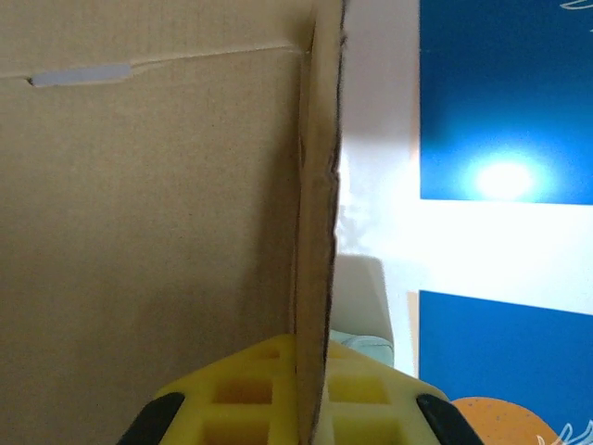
What depth does the camera see the point at <211, 75> at? A rough figure will do. Say it as you would aloud.
twelve centimetres

Which one is closer up, the point at <465, 365> or the point at <95, 255>?
the point at <95, 255>

What's the range from the camera to the point at <489, 70>? A rough figure will do. Say it as you would aloud.
thirty-seven centimetres

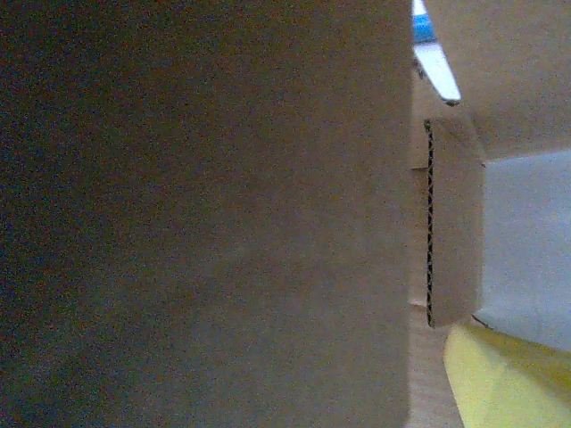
What depth does the camera see the point at <493, 366> at? A rough figure will do. Say it as you would aloud.
seven centimetres

Which one is closer up, the point at <460, 212> or the point at <467, 349>?
the point at <467, 349>

What's the range from the camera to the point at <489, 316>? A rough figure will do. Say it as you would aloud.
eleven centimetres

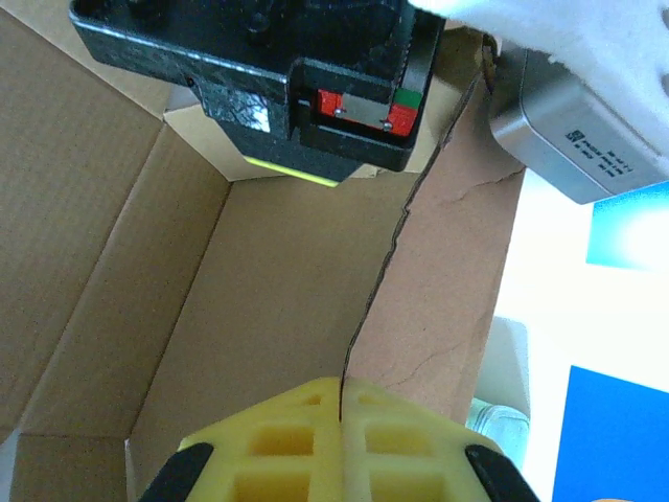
What depth does the camera see the point at <406, 138> at? A rough figure will do. Say it as you would aloud.
eight centimetres

Which one is closer up, the point at <608, 438> or the point at <622, 74>?
the point at <622, 74>

What's the range from the camera to the point at <576, 124>? A rough figure will do. Say it as you would aloud.
nine centimetres

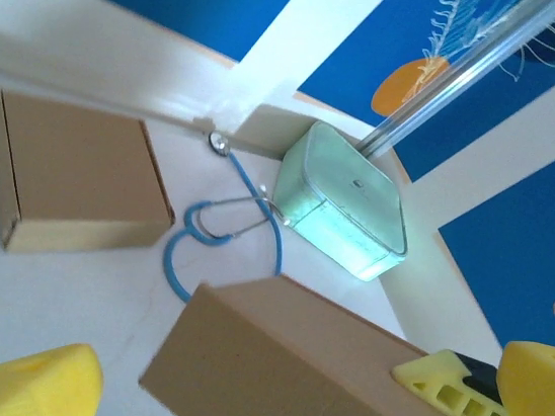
What depth does the camera see the point at <209, 3> at? A rough figure will do. Say it as you would aloud.
fifty-one centimetres

Which one is closer up, the point at <183, 188> or the point at <537, 192>?
the point at <183, 188>

What's the range from the camera to the point at <452, 18>? A rough figure will do. Say it as you would aloud.
sixty-six centimetres

